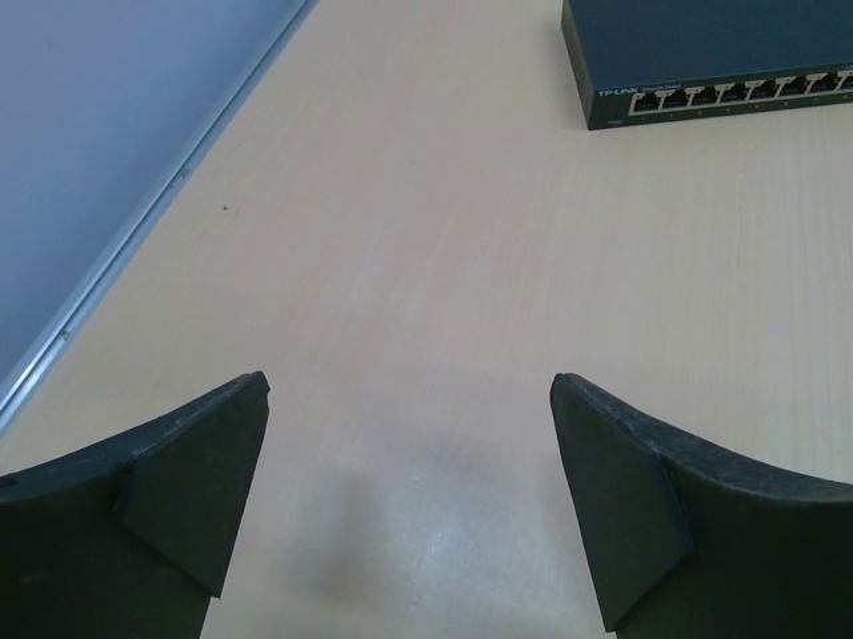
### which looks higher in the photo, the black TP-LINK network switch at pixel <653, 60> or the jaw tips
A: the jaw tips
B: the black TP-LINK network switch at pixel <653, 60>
B

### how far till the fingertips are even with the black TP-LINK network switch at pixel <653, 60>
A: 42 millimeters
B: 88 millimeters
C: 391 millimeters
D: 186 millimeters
D

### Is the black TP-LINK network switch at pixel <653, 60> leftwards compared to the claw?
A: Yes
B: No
B

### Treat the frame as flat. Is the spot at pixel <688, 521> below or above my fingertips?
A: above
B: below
B

